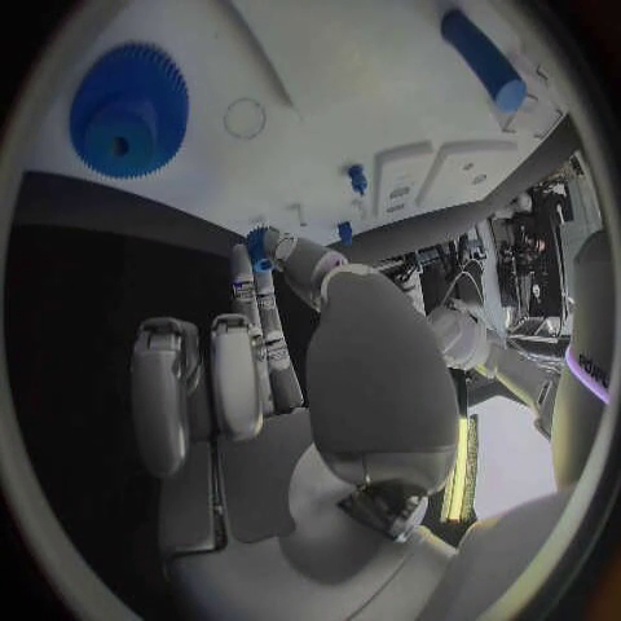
Q1. Going by depth from the camera, is the spot at pixel 199,146 the nearer one relative to the spot at pixel 280,150?
A1. Yes

Q2. Depth of the spot at pixel 348,219 from the viewer? (in millimeters) Number only.
A2. 232

Q3. How far off is the spot at pixel 386,185 from whoever took this picture? (in millimeters) Number only.
A3. 154

Q4. How far into the scene is the spot at pixel 356,148, counting from the camera? (in millimeters) Number only.
A4. 111

Q5. Distance between the spot at pixel 312,128 and the spot at pixel 386,185 please
(in millimeters) Number only.
A5. 102

Q6. Could you figure out which of the spot at pixel 312,128 and the spot at pixel 391,168 is farther away?
A6. spot at pixel 391,168

